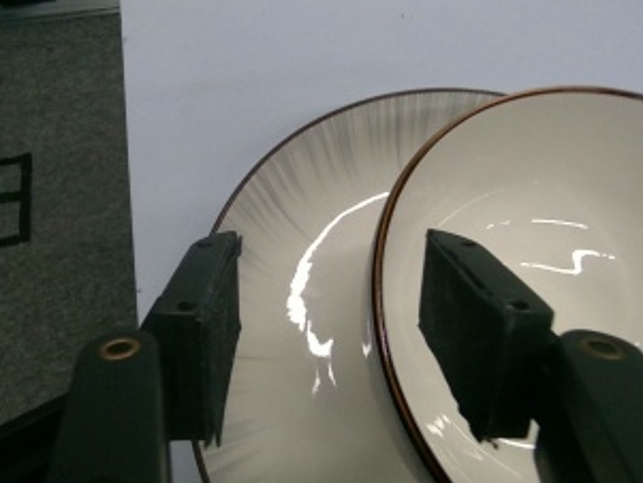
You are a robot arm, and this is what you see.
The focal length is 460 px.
**Question:** what is distance of the bowl at column 579, row 251 to the camera
In centimetres, please.
**Answer:** 16.1 cm.

**Question:** Is pixel column 28, row 30 nearer than 210 cm to the camera or not?
**Answer:** Yes.

**Question:** farther from camera: the plate at column 302, row 263 or pixel column 50, row 308?
**Answer:** Pixel column 50, row 308.

**Question:** Given pixel column 48, row 313 and pixel column 295, row 308, return the one closer to the camera.
**Answer:** Pixel column 295, row 308.

**Question:** Could you estimate how far pixel column 381, row 432 is from the camera (centimetres)?
**Answer:** 14.6 cm.

**Question:** Say which is more distant from the camera: pixel column 7, row 150 or pixel column 468, row 396.
**Answer:** Pixel column 7, row 150.

